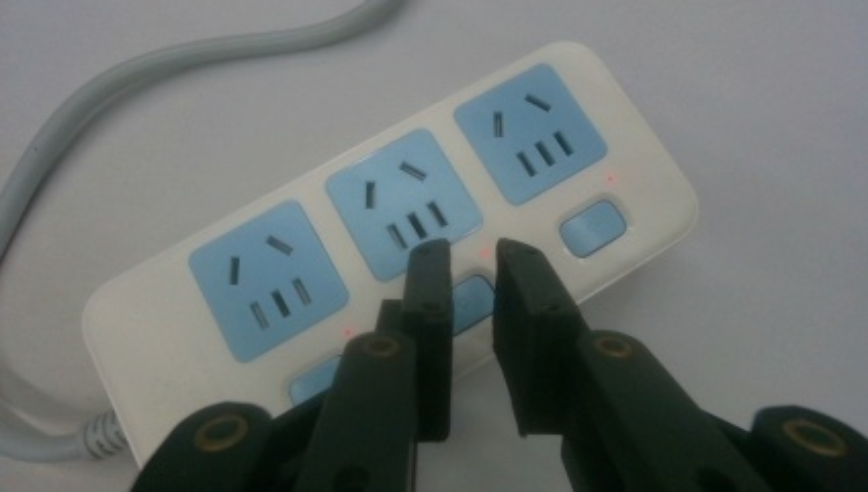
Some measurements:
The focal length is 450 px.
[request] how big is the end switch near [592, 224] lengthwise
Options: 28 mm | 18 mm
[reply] 18 mm
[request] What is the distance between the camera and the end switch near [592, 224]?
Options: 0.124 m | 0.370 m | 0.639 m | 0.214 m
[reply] 0.124 m
